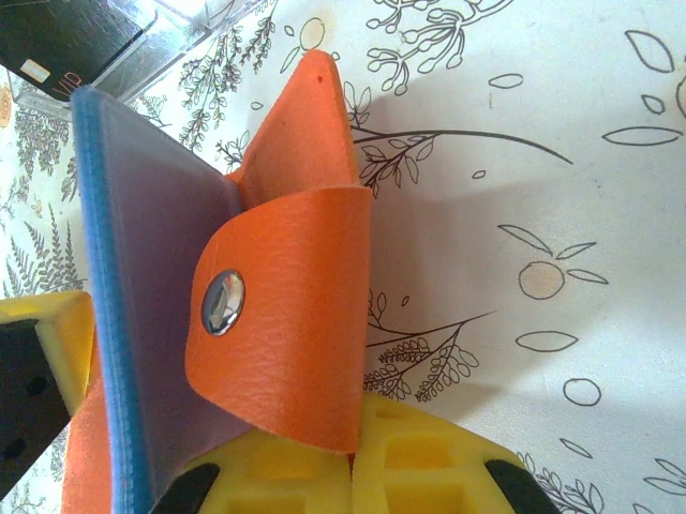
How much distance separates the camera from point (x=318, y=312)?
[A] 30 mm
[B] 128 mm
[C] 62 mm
C
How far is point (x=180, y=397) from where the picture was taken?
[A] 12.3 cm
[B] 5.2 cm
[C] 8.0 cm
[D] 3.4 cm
C
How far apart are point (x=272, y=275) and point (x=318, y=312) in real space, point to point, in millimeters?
9 mm
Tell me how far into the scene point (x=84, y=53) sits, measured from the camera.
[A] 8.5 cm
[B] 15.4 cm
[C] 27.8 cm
B
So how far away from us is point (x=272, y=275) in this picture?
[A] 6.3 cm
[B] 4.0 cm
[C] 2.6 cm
A
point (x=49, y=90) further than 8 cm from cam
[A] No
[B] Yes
B
